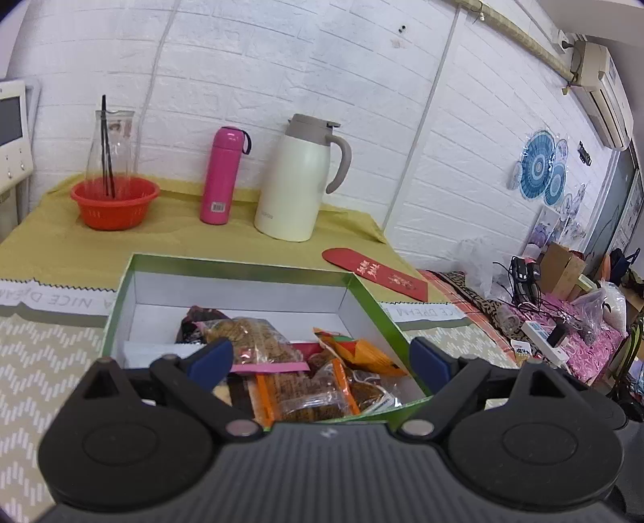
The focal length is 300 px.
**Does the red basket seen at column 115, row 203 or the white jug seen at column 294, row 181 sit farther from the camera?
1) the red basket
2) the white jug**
2)

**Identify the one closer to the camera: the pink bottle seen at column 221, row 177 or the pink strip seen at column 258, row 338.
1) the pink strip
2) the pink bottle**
1)

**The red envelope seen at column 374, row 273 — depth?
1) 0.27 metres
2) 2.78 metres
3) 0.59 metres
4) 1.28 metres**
3)

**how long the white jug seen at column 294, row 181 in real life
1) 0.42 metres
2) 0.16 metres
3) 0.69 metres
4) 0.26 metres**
4)

